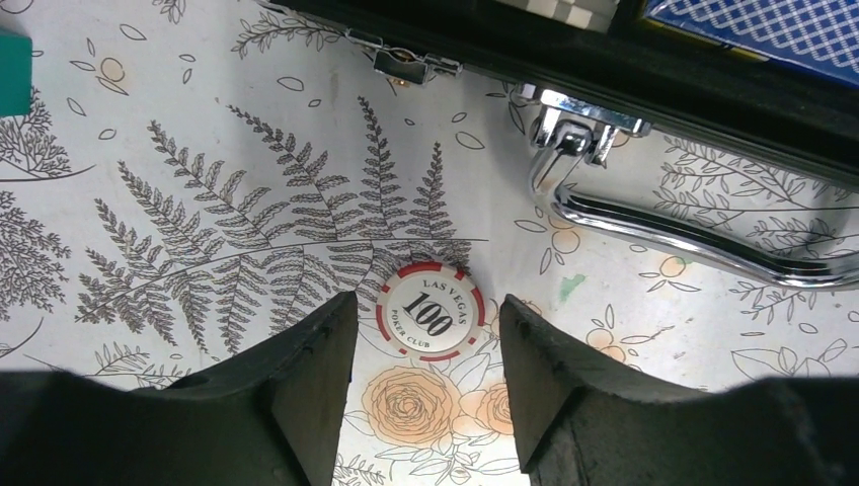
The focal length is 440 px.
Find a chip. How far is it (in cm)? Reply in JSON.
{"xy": [431, 313], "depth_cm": 16.3}
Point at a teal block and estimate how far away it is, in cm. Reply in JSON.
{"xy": [22, 70], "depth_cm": 14.0}
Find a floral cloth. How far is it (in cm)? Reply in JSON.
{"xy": [234, 177], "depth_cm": 15.0}
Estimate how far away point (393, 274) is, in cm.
15.9
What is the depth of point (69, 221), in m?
0.158
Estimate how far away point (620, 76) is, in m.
0.098
